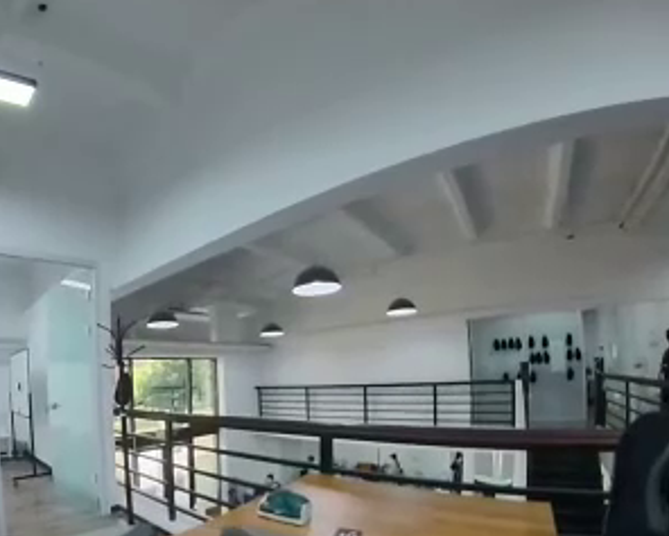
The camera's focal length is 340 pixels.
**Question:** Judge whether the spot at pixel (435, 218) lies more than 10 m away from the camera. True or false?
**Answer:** false

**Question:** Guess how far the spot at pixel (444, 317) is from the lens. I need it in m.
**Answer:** approx. 7.12 m

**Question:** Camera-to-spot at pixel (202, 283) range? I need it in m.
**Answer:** approx. 6.70 m

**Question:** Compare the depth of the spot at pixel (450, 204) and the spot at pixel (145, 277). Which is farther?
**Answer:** the spot at pixel (450, 204)

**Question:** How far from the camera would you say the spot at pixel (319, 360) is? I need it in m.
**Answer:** approx. 7.83 m

